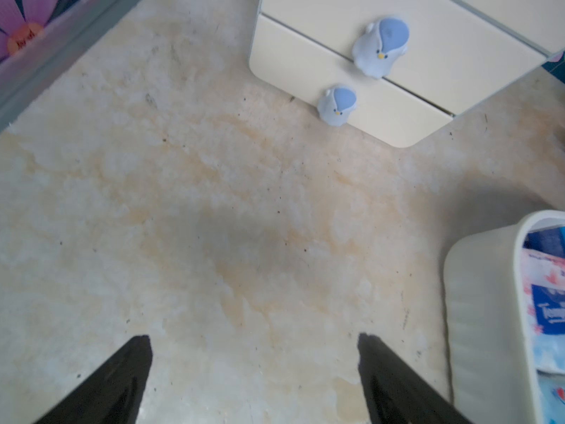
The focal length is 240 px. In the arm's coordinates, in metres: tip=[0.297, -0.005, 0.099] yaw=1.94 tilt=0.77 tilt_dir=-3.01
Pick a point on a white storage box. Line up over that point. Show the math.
White storage box: pixel (494, 383)
Going straight down, the gripper lands at: (235, 318)
Error right in the picture ≈ 0.171 m
Error up in the picture ≈ -0.038 m
Picture right, in the arm's axes = (cos(yaw), sin(yaw)) = (cos(1.94), sin(1.94)) = (-0.361, 0.933)
Picture up, in the arm's axes = (-sin(yaw), cos(yaw)) = (-0.933, -0.361)
Move = error right × picture right + error up × picture up = 0.171 × (-0.361, 0.933) + (-0.038) × (-0.933, -0.361) = (-0.026, 0.173) m
Target = tip + move = (0.297, -0.005) + (-0.026, 0.173) = (0.271, 0.168) m
Length of the move = √((-0.026)² + 0.173²) = 0.175 m
Lined up before the move (within 0.02 m)? 0.175 ≥ 0.02, so no
